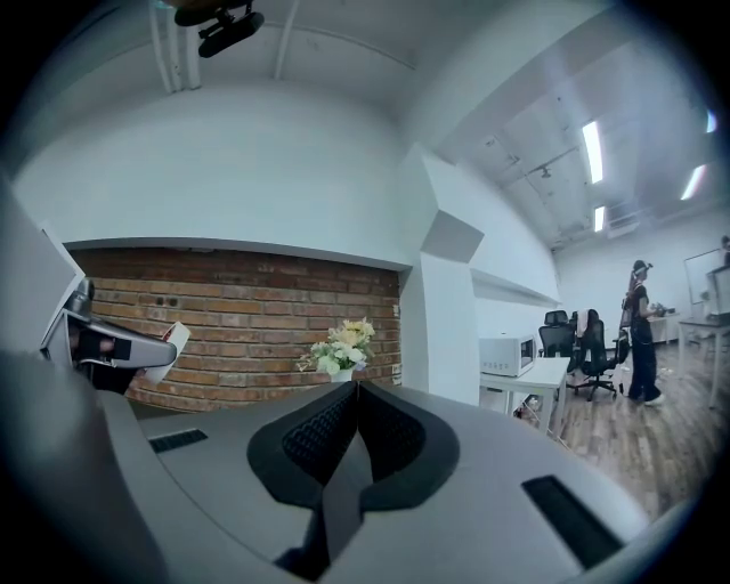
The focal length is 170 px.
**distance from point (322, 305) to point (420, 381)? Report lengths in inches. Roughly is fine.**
around 20 in

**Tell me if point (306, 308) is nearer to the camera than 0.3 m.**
no

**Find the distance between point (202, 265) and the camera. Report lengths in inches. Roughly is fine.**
around 19 in

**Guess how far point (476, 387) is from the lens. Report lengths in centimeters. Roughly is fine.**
around 72 cm

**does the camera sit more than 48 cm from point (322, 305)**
yes

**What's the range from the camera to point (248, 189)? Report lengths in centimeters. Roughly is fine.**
around 49 cm

